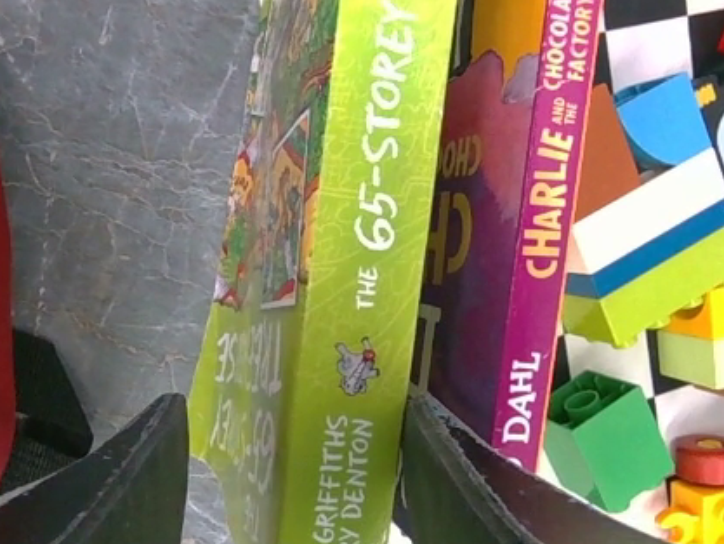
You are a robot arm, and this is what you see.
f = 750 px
Point (341, 284) is at a depth of 0.14 metres.
Point (473, 193) is at a depth of 0.17 metres.
Point (572, 362) is at a depth of 0.31 metres.
Point (278, 426) is at a depth of 0.14 metres.
